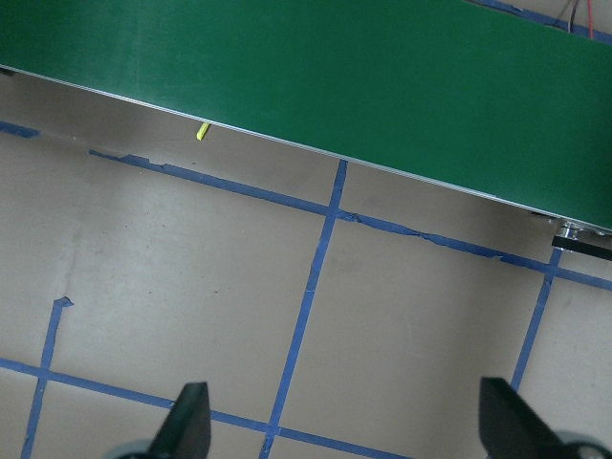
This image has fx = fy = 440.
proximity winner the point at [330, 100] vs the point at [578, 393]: The point at [330, 100].
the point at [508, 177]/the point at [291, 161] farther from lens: The point at [291, 161].
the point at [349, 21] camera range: 37.2 cm.
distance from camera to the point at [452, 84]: 37.8 cm.
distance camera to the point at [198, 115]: 37.4 cm.
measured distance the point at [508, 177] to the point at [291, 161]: 20.4 cm.
